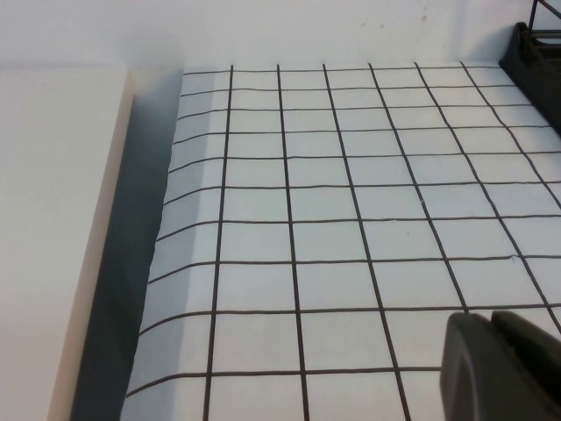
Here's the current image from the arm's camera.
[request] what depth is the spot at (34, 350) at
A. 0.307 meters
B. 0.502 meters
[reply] A
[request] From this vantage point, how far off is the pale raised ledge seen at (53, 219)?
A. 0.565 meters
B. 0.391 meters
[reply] B
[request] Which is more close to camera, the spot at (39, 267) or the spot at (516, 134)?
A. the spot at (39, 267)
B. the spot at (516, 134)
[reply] A
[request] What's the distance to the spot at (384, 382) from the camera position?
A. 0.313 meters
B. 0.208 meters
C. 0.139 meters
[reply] A
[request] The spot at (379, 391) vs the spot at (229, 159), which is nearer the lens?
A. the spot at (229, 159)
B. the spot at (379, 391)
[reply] B
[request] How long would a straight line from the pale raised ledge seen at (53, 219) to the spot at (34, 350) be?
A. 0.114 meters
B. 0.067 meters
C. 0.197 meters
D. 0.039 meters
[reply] A
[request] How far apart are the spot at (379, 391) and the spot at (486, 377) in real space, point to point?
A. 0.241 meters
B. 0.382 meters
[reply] A
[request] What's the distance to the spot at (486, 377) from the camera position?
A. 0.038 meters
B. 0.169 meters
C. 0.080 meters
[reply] C
